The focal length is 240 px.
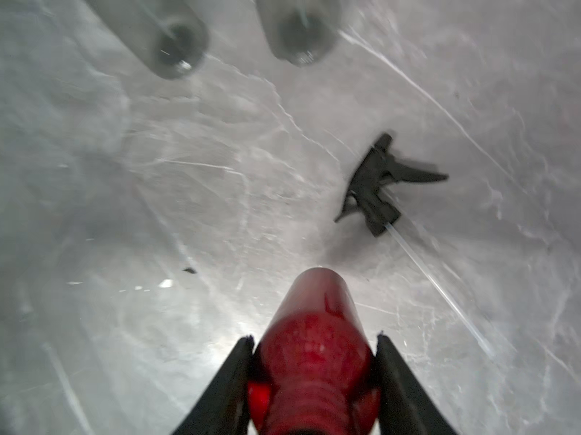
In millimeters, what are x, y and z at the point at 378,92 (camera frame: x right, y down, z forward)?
(93, -122, 247)

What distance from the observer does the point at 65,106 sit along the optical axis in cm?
34.4

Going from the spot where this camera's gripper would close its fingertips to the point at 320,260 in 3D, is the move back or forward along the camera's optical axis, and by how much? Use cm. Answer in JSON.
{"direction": "forward", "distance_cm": 14.9}

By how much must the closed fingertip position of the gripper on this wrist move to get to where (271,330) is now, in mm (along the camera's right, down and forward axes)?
(-13, -13, -13)

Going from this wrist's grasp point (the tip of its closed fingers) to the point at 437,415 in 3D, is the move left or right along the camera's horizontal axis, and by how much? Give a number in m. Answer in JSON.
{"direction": "right", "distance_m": 0.026}

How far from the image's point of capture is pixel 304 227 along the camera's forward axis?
0.828 ft

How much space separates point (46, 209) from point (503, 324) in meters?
0.522

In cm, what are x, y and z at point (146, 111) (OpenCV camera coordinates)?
(-17.8, -12.4, 31.3)

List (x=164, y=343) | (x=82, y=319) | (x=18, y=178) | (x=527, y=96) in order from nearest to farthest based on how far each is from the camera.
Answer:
(x=527, y=96), (x=164, y=343), (x=82, y=319), (x=18, y=178)

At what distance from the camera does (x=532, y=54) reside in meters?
0.215

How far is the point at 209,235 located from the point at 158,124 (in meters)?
0.147

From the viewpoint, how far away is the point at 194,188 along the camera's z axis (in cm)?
28.7

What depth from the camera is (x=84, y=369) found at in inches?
11.71

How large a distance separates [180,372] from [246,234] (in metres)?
0.153

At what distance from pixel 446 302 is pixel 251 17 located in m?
0.358

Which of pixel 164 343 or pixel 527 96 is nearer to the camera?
pixel 527 96

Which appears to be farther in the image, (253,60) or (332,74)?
(253,60)

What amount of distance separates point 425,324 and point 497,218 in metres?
0.112

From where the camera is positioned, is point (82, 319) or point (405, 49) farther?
point (82, 319)

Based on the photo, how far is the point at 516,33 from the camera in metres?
0.220

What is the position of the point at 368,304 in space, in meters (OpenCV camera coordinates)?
(0.075, 0.077, 0.230)

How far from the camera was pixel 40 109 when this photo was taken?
1.161 feet

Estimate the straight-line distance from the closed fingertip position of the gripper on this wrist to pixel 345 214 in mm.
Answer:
162

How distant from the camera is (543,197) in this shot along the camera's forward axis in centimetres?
20.3

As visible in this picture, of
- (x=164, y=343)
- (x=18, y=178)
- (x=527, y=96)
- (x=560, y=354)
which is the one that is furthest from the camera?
(x=18, y=178)

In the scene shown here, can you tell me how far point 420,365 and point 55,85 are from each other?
54.4 cm

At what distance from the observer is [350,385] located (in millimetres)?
69
